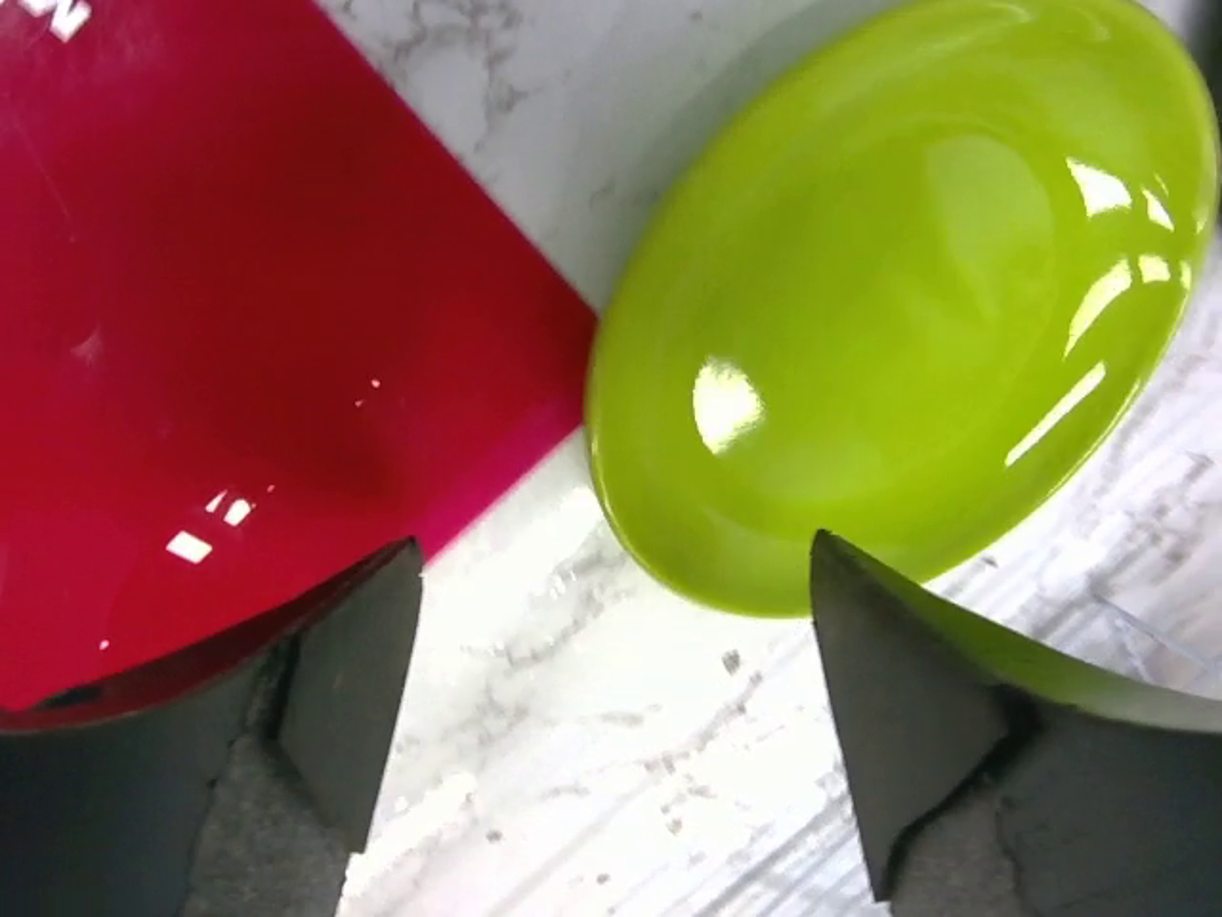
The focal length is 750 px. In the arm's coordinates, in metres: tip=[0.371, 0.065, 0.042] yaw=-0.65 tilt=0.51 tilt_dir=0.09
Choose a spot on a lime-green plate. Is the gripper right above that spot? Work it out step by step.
Lime-green plate: at (909, 287)
Going straight down, the gripper lands at: (565, 481)
Offset right in the picture ≈ 0.084 m
Offset up in the picture ≈ 0.038 m
Picture right, in the arm's axes = (cos(yaw), sin(yaw)) = (cos(-0.65), sin(-0.65)) = (0.796, -0.605)
Picture up, in the arm's axes = (-sin(yaw), cos(yaw)) = (0.605, 0.796)
Move = offset right * picture right + offset up * picture up = 0.084 * (0.796, -0.605) + 0.038 * (0.605, 0.796) = (0.090, -0.021) m
New position = tip + move = (0.371, 0.065) + (0.090, -0.021) = (0.461, 0.044) m
Length of the move = sqrt(0.090^2 + (-0.021)^2) = 0.092 m
Lined up (within 0.02 m)? 0.092 >= 0.02, so no
